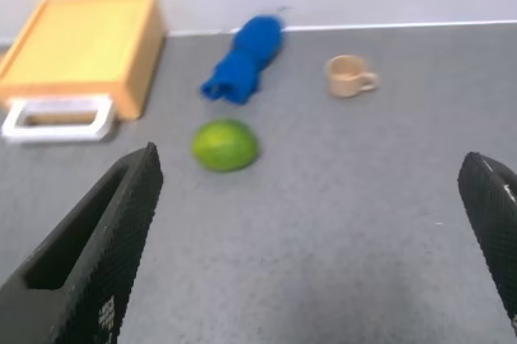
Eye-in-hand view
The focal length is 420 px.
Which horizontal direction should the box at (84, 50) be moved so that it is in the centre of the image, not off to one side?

right

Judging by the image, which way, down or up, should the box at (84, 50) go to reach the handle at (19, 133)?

down

